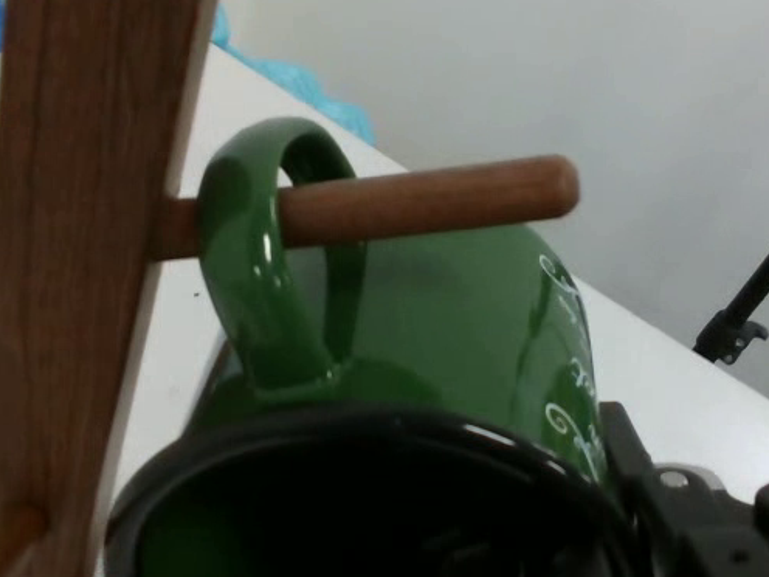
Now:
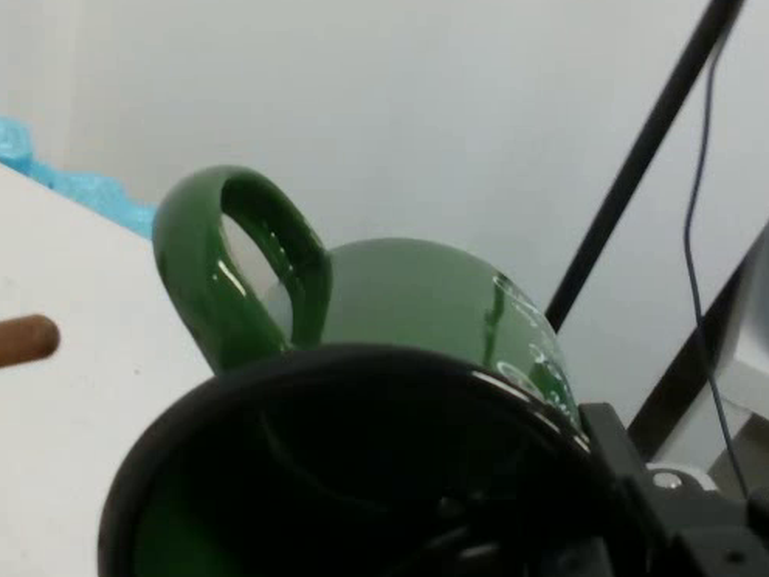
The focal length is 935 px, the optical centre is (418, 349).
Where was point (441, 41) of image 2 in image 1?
out of view
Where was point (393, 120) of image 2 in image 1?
[603, 14]
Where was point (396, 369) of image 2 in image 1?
moved
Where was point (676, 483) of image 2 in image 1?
on the gripper
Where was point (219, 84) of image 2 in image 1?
out of view
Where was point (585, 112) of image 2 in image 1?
out of view
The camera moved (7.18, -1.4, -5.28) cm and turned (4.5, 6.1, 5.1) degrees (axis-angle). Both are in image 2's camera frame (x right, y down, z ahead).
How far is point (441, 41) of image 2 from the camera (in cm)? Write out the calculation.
Match in image 1: out of view, so can't triangulate
Depth ≈ 83.2 cm
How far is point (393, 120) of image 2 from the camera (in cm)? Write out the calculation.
Match in image 1: (603, 14)
Lens distortion: small
Without the rotation = (603, 14) rotated by (-4.5, -6.1, -5.1) degrees = (472, 89)
Shift in x = 472 − 393 = 79 px
Pixels from centre = 472 − 418 = 54 px
Depth = (focal length × move right − pixels from centre × move ahead) / shift = (935 × 7.18 − 54 × (-5.28)) / 79 = (6713.3 − (-285.12)) / 79 = 6998.42 / 79 = 88.6 cm
